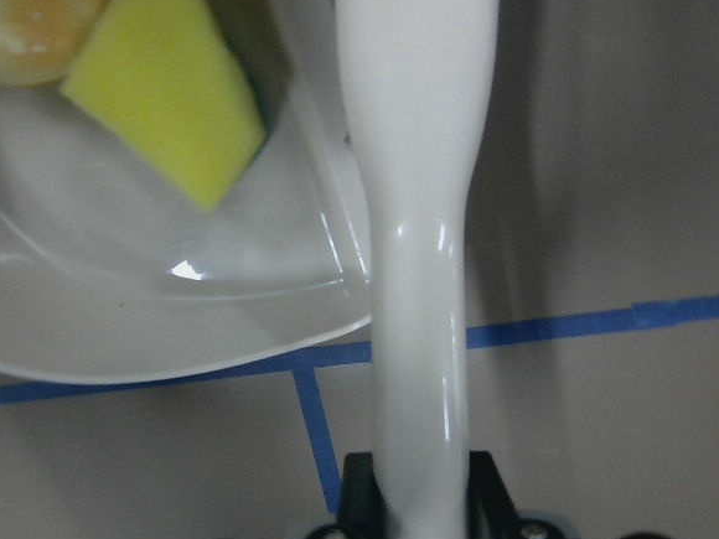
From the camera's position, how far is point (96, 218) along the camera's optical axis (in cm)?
23.9

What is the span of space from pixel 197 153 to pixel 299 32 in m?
0.055

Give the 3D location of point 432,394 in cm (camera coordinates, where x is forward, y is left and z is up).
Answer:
(13.6, -1.7, -3.0)

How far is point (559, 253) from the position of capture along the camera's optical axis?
0.215 meters

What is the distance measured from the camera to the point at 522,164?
0.207 meters

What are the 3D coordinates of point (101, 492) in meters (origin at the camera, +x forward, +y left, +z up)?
(0.289, 0.130, -0.112)

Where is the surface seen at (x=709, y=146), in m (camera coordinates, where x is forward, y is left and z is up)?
(0.195, -0.120, 0.042)

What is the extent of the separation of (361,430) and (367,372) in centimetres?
2.9

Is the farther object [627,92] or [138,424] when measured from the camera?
[138,424]

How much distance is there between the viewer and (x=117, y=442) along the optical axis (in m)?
0.277

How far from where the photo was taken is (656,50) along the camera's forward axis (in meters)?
0.189

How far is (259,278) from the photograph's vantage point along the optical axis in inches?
9.32

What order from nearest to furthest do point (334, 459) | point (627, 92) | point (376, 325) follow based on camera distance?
point (376, 325) → point (627, 92) → point (334, 459)

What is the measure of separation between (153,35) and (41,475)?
0.228 m

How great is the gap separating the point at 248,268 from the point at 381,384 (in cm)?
11.2

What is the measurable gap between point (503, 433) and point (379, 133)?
0.517 ft

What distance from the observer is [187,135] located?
0.198 meters

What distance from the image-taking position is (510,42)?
19.5 centimetres

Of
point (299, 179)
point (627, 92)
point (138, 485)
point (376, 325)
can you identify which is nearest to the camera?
point (376, 325)

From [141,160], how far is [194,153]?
0.040 meters

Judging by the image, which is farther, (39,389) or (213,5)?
(39,389)

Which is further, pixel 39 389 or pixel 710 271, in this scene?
pixel 39 389

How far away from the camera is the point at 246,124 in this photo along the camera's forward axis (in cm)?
20.5
